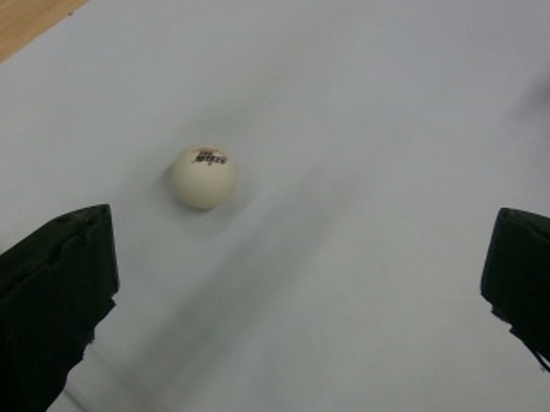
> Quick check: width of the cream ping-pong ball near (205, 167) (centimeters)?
It's about 3.7 cm across.
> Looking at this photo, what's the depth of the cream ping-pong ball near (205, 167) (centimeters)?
Roughly 21.2 cm from the viewpoint.
